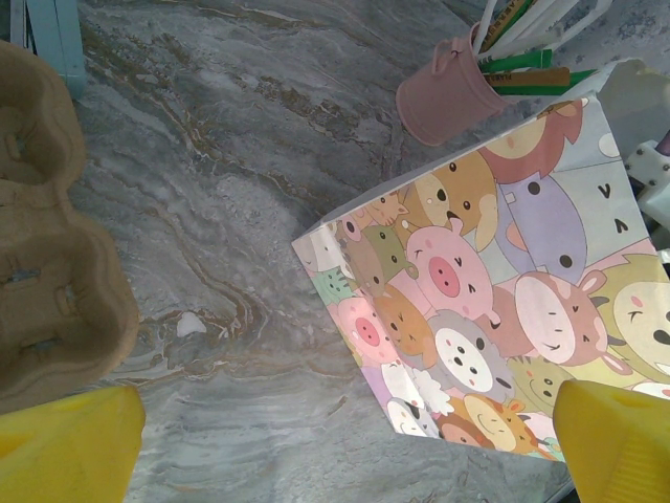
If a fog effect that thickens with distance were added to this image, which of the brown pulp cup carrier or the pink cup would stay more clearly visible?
the brown pulp cup carrier

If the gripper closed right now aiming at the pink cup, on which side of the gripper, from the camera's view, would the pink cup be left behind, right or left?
right

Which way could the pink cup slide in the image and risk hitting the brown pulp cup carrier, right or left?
left

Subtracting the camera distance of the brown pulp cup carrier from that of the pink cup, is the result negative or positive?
positive

